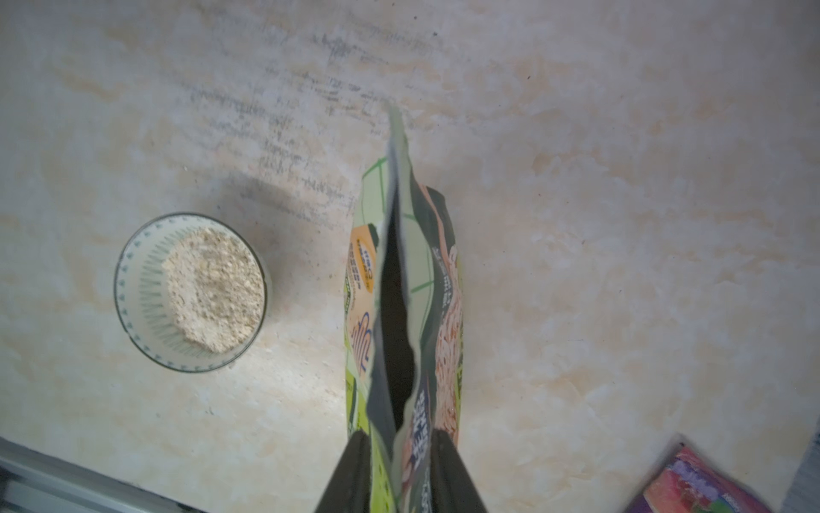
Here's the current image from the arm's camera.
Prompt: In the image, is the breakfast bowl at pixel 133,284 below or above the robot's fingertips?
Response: above

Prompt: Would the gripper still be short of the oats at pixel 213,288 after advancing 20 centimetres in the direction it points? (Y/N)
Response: N

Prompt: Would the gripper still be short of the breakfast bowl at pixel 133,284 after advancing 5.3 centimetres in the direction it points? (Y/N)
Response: Y

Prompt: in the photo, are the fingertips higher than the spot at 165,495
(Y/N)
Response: Y

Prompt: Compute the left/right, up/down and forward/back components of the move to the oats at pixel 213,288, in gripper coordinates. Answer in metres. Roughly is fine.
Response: left by 0.16 metres, down by 0.03 metres, forward by 0.14 metres

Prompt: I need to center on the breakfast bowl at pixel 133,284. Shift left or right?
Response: left

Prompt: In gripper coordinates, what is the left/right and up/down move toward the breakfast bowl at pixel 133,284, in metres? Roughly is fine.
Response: left by 0.21 metres, down by 0.02 metres

